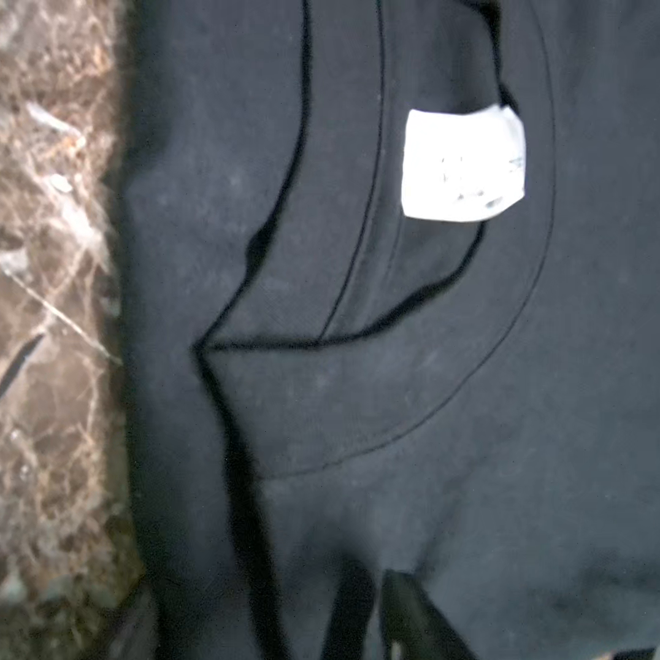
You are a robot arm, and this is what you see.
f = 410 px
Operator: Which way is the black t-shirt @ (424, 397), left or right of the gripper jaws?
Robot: From what I can see, right.
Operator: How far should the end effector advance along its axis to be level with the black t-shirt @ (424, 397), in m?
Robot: 0.025 metres more.
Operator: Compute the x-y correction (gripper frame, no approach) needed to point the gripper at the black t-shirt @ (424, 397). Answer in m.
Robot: Go 0.037 metres to the right and 0.034 metres up.
